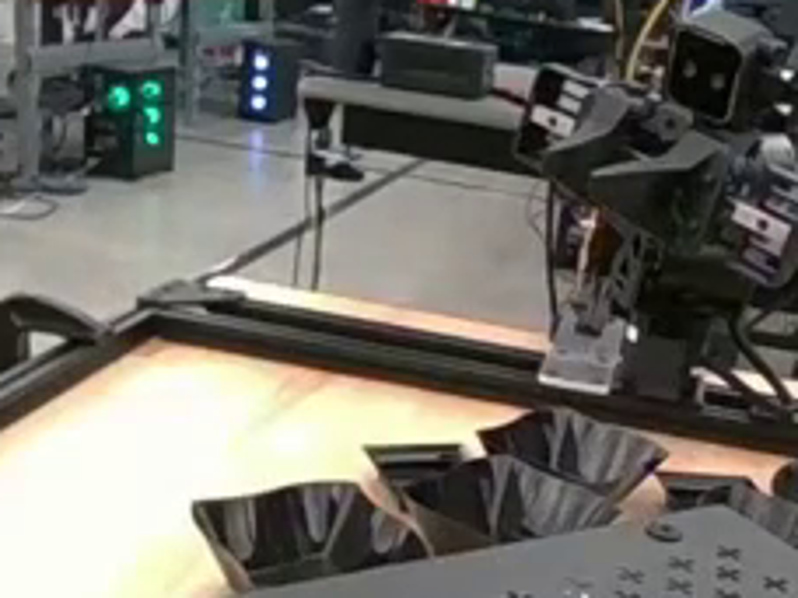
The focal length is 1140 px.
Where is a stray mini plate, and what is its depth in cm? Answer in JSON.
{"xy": [292, 536], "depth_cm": 53.1}
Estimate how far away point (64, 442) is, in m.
0.647
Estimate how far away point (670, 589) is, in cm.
27.2
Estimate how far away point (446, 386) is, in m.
0.813
